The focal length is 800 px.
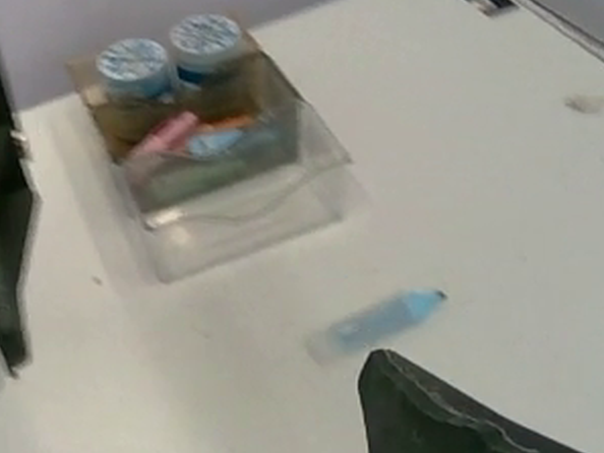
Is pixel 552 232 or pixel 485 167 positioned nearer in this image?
pixel 552 232

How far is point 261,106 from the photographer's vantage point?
722 millimetres

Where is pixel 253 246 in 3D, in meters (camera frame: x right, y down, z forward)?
(-0.039, 0.016, 0.630)

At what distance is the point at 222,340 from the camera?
0.568 meters

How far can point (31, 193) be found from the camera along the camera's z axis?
0.759 ft

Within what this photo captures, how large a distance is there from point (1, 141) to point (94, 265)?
42.1 cm

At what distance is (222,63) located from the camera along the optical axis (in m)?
0.697

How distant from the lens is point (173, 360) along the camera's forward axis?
0.558m

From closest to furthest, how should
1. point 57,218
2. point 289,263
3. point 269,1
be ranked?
point 289,263 → point 57,218 → point 269,1

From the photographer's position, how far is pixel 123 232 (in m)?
0.647

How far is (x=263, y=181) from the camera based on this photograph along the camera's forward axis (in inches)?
26.79

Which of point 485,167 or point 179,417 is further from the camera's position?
point 485,167

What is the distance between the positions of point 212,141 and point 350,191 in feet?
0.410

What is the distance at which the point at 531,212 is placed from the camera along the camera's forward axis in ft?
2.118

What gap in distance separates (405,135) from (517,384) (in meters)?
0.257

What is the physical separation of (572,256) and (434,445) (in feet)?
1.740

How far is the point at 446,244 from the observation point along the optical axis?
625mm

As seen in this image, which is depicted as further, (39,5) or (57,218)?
(39,5)

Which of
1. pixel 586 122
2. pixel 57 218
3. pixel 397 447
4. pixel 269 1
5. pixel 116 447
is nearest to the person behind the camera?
pixel 397 447

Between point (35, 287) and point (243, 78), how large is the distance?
0.257m

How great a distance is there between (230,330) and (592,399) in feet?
0.785

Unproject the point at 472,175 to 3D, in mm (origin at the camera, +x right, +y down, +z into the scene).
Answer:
(134, -40, 675)

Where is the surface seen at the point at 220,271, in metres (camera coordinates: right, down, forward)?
(-0.063, 0.035, 0.614)
